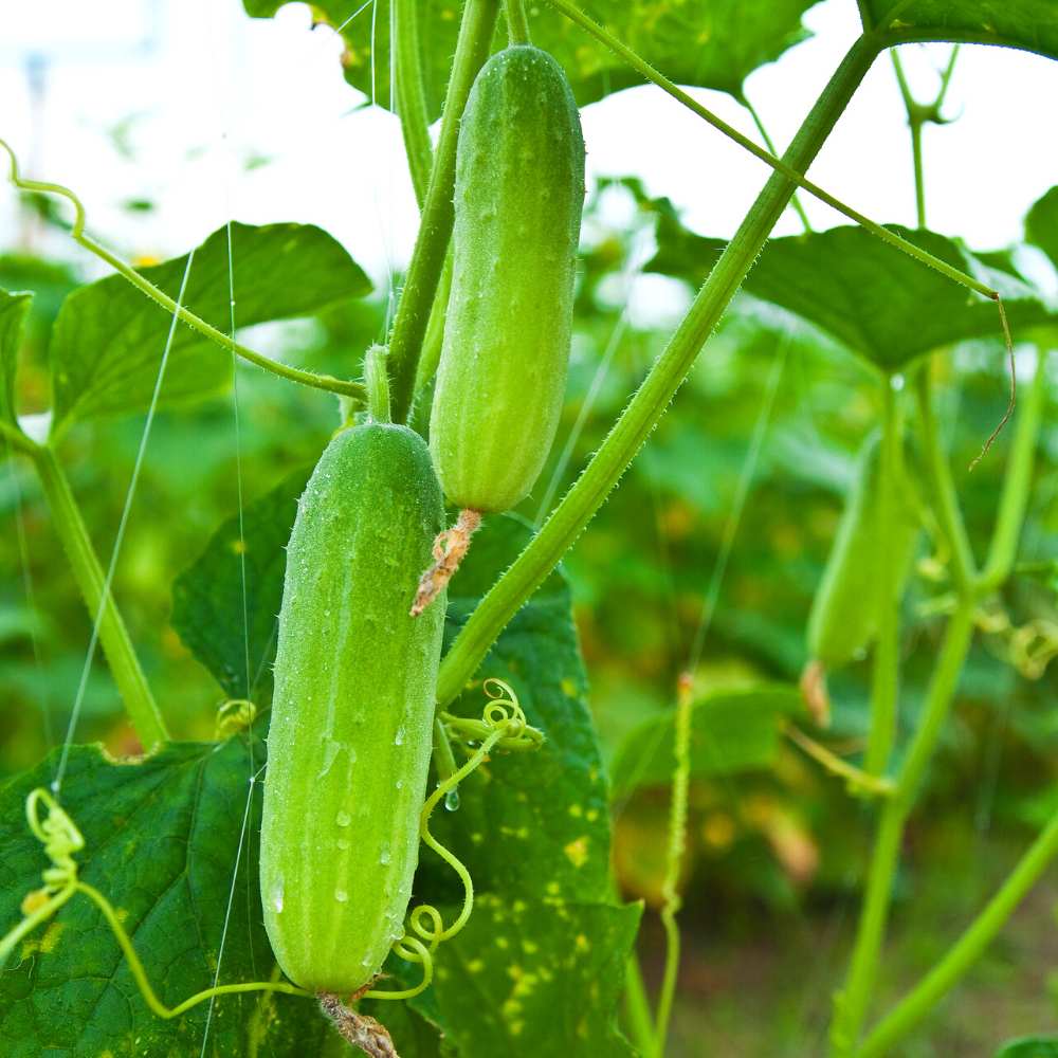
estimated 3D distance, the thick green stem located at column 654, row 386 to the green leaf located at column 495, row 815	14.0 cm
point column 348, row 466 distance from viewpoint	41.8 cm
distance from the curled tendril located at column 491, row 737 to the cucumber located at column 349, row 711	6.0 cm
